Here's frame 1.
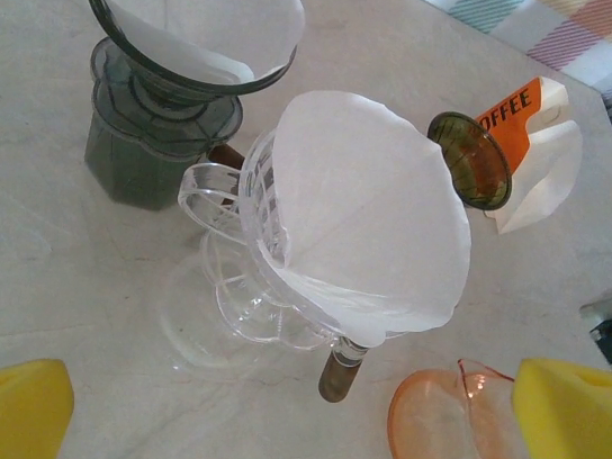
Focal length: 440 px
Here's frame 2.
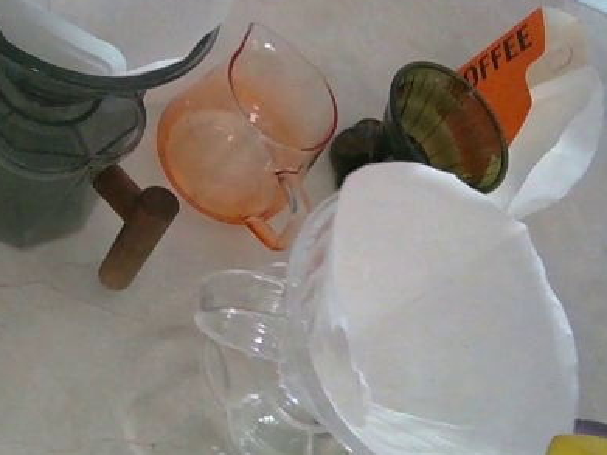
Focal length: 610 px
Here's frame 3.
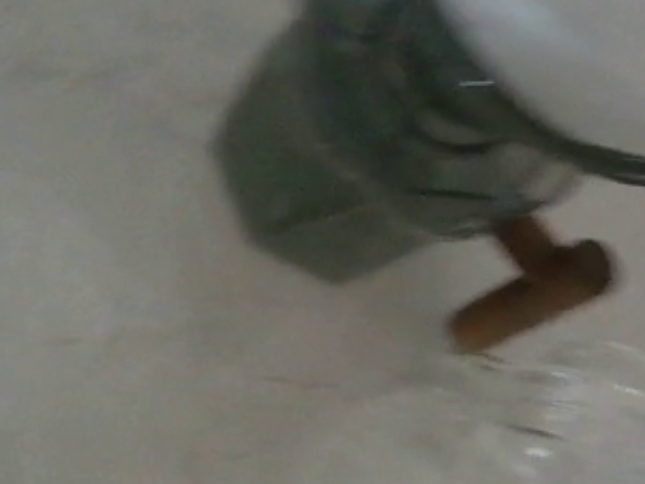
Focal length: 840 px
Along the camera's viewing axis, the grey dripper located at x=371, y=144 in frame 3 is 22.2 centimeters out.
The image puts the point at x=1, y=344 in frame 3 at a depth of 27.2 centimeters.
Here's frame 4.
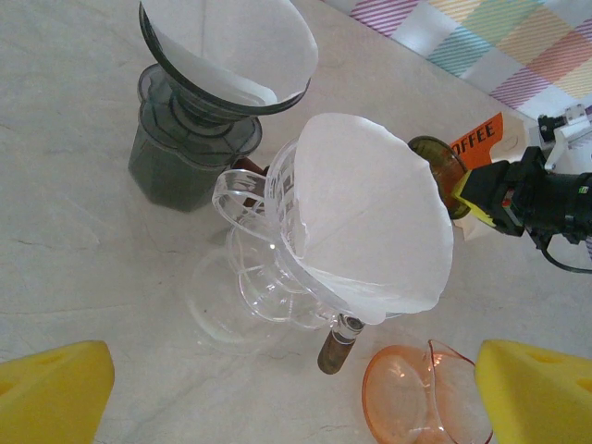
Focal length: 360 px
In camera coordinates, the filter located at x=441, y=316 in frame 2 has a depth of 19.6 centimeters.
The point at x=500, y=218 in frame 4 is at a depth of 37.2 centimeters.
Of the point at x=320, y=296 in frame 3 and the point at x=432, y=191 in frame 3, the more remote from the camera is the point at x=320, y=296 in frame 3.
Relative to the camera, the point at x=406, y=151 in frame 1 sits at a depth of 20.7 centimeters.
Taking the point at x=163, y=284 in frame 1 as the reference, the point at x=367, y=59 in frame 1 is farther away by 21.6 centimeters.
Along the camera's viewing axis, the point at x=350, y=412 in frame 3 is 30.7 centimeters out.
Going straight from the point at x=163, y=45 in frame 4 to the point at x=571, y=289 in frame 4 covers 72.3 centimeters.
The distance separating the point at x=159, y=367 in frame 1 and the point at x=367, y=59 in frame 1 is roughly 42.6 centimeters.
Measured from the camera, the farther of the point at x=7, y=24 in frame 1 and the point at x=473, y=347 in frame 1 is the point at x=473, y=347 in frame 1.
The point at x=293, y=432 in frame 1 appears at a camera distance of 33.3 centimeters.
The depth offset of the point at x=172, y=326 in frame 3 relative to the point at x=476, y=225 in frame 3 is 6.5 centimeters.
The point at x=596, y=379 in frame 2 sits 54.8 centimeters from the camera.
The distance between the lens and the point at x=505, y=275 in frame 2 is 20.8 centimeters.
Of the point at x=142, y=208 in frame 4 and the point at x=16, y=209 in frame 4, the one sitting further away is the point at x=142, y=208 in frame 4.
